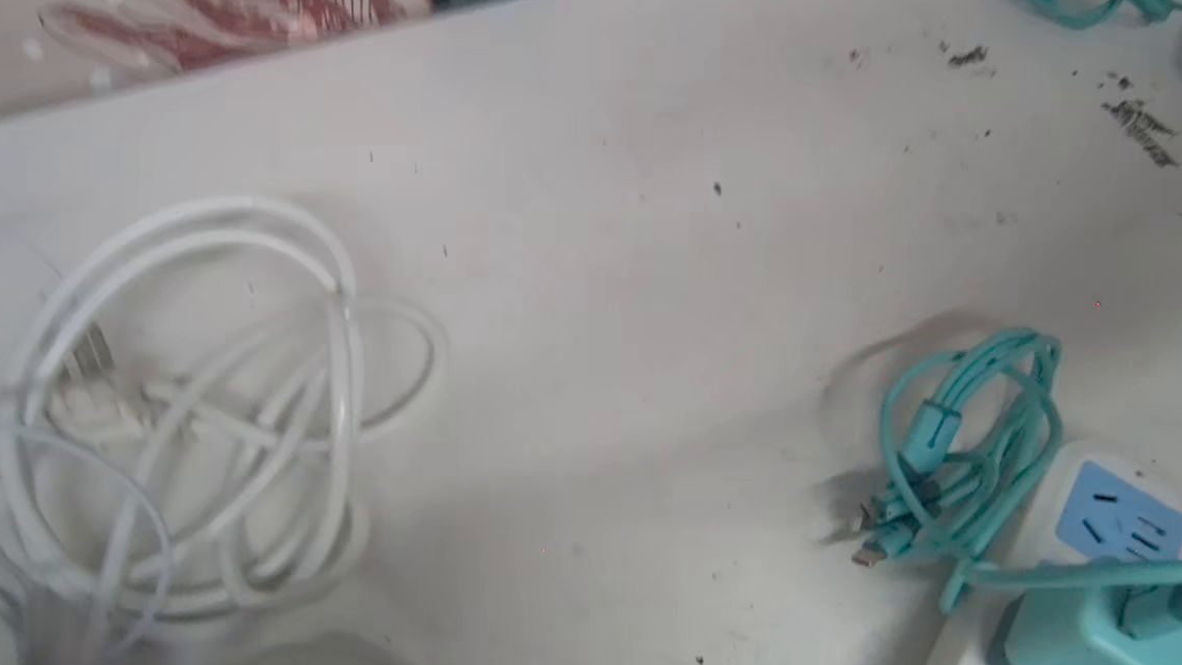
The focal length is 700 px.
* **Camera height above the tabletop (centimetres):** 25.0
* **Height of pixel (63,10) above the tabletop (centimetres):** 2.2
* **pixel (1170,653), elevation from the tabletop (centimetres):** 7.4
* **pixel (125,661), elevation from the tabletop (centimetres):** 0.0
